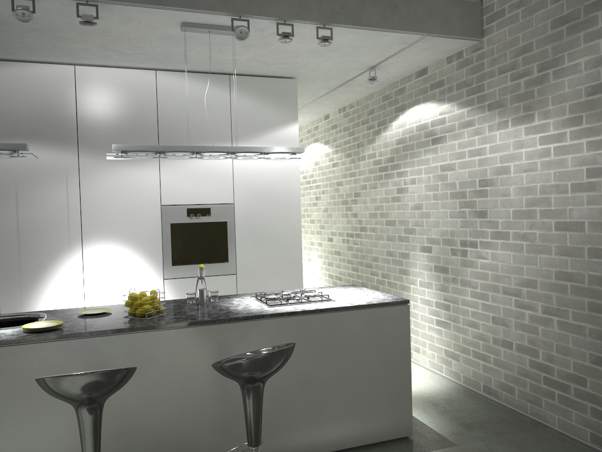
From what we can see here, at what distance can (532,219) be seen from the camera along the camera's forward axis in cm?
388

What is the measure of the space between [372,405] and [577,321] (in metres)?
1.50

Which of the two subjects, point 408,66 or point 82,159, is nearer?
point 82,159

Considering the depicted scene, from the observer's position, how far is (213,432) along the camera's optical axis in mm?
3196

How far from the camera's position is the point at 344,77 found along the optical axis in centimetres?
544

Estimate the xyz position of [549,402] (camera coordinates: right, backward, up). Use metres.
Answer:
(1.81, -3.80, -1.28)

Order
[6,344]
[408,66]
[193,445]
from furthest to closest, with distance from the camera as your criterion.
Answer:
[408,66] > [193,445] > [6,344]

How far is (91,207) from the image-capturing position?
4.70m

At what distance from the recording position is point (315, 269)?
8.08 metres

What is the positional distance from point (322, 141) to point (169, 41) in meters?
3.76

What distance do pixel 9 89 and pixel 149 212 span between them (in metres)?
1.56

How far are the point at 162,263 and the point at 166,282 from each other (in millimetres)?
178

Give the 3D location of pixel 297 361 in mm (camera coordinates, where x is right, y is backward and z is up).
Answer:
(-25, -3376, -877)

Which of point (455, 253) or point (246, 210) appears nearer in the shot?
point (455, 253)

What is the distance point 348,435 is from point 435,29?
10.3ft

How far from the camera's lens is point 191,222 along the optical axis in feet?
16.4

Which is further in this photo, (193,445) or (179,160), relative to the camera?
(179,160)

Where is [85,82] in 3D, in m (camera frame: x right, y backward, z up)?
(-1.93, -4.67, 1.28)

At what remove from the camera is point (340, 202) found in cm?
711

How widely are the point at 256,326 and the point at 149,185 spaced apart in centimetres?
221

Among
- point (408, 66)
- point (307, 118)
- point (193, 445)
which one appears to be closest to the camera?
point (193, 445)

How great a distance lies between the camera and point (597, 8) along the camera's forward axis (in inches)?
130

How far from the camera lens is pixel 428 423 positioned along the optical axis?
12.9 feet
